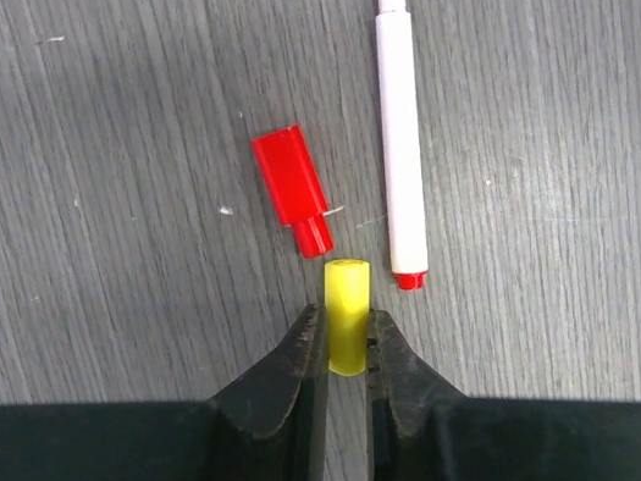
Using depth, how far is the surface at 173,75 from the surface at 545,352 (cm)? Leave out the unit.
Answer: 12.9
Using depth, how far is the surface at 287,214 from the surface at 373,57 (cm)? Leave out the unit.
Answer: 4.7
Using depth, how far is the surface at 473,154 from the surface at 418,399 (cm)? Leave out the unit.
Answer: 8.4
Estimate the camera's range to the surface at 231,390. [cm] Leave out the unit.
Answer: 8.5
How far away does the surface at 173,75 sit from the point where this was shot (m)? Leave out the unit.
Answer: 0.142
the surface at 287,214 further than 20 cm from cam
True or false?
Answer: false
